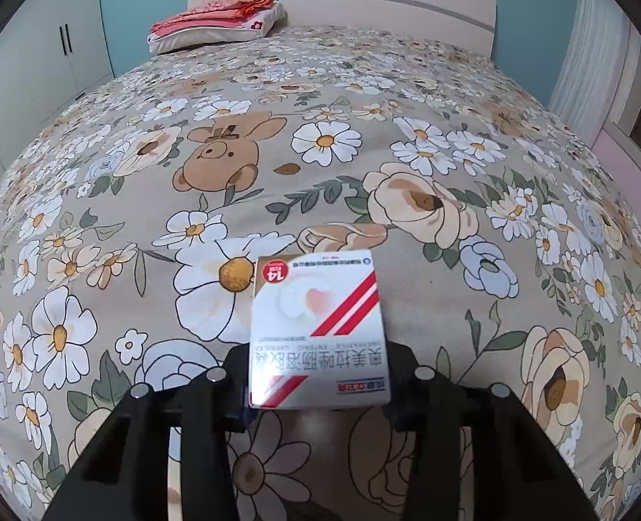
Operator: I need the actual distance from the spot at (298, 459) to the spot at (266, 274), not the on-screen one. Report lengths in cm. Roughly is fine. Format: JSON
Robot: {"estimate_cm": 8}
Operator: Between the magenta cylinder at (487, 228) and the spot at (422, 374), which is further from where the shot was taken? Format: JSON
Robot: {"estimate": null}
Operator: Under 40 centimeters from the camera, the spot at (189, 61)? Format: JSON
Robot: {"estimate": false}
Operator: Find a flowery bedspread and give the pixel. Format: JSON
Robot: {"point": [409, 108]}
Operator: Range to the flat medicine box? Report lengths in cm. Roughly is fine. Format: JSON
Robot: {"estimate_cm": 8}
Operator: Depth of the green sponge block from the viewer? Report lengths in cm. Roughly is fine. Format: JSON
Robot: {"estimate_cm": null}
